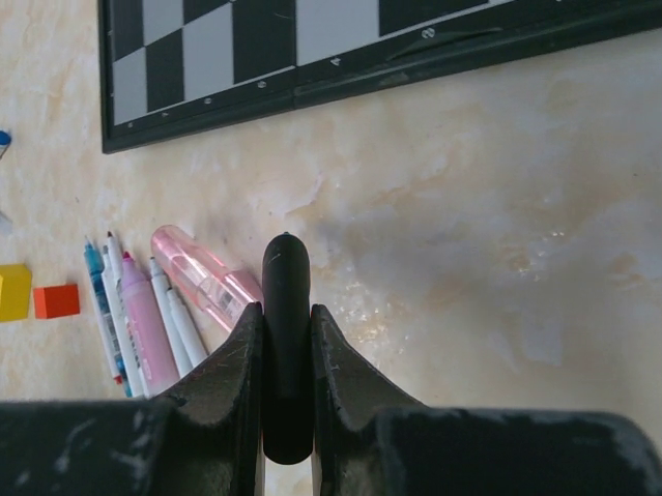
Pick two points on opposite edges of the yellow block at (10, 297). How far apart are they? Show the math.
Physical size: about 5.5 cm
Endpoints: (9, 320), (12, 264)
Size in pixels = sqrt((12 - 9)^2 + (320 - 264)^2) = 56 px
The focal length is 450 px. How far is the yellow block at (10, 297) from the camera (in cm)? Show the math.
Depth = focal length * physical size / size in pixels = 450 * 5.5 / 56 = 44.2 cm
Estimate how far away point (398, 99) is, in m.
0.165
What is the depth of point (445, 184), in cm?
15.5
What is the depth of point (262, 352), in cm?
10.0
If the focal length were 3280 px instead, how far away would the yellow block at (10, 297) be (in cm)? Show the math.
Depth = focal length * physical size / size in pixels = 3280 * 5.5 / 56 = 322.1 cm
